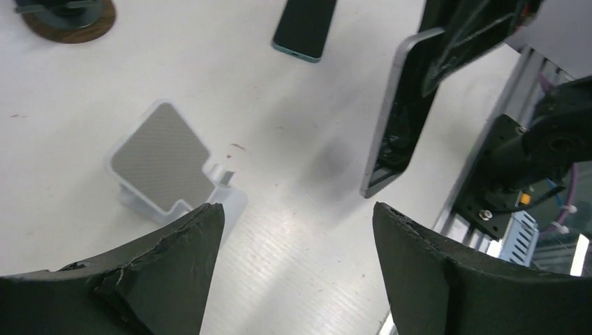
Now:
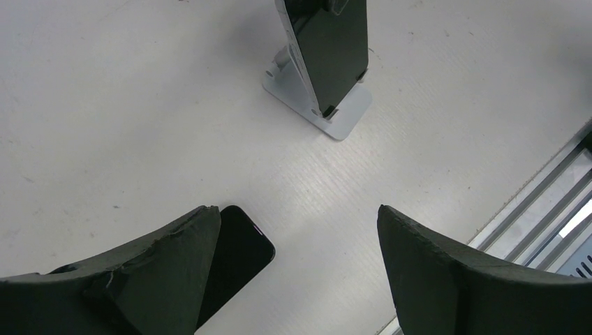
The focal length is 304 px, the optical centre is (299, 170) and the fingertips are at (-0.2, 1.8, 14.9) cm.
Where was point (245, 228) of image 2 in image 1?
out of view
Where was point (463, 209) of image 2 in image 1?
[363, 300]
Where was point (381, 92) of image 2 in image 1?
[256, 190]
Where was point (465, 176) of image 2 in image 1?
[357, 263]
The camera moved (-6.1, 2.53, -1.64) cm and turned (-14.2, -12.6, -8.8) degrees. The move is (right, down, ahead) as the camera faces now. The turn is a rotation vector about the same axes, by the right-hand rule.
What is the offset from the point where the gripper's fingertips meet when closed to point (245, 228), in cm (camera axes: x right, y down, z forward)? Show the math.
Same point in image 1: out of view, so can't triangulate
Depth ≈ 30.0 cm
Right of the camera = (x - centre x) × depth / focal length = (245 - 299) × 30.0 / 304 = -5.3 cm
Down from the camera = (y - centre y) × depth / focal length = (228 - 170) × 30.0 / 304 = 5.7 cm
From the fingertips = (right, down, depth) - fingertips = (-5.3, 5.7, 30.0) - (-0.2, 1.8, 14.9) = (-5.1, 3.9, 15.1) cm
Between the fingers? no
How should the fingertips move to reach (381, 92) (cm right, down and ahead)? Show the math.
Same point in image 1: (256, 190)
Lens distortion: small
Corrected for the turn = (256, 190) rotated by (14.2, 12.6, 8.8) degrees = (326, 112)
Parallax in x = 326 - 381 = -55 px
Pixels from centre = 326 - 299 = 27 px
Depth = (focal length × move right - pixels from centre × move ahead) / parallax = (304 × (-6.1) - 27 × (-1.64)) / (-55) = (-1854.4 - (-44.28)) / (-55) = -1810.12 / (-55) = 32.9 cm
Right of the camera = (x - centre x) × depth / focal length = (381 - 299) × 32.9 / 304 = 8.9 cm
Down from the camera = (y - centre y) × depth / focal length = (92 - 170) × 32.9 / 304 = -8.4 cm
From the fingertips = (right, down, depth) - fingertips = (8.9, -8.4, 32.9) - (-0.2, 1.8, 14.9) = (9.1, -10.2, 18.0) cm
Between the fingers? no
